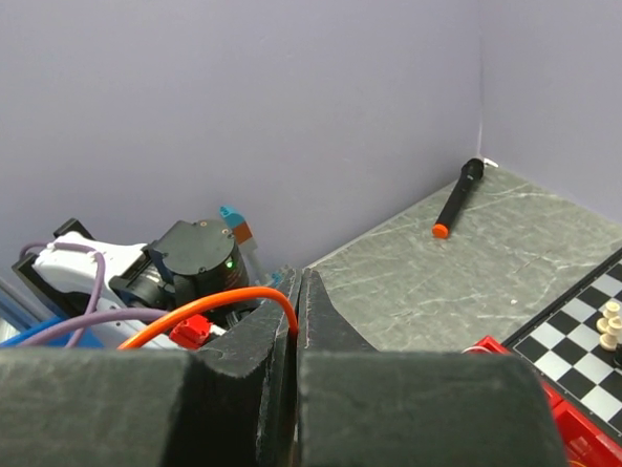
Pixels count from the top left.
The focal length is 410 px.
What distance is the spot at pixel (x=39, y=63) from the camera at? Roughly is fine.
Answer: 53 centimetres
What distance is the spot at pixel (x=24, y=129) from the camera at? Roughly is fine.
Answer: 56 centimetres
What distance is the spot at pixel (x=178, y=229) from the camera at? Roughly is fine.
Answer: 33 centimetres
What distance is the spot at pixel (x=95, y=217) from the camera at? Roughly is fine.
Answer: 67 centimetres
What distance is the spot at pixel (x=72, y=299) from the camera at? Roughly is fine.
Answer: 54 centimetres
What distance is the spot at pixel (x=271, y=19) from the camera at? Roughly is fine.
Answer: 64 centimetres
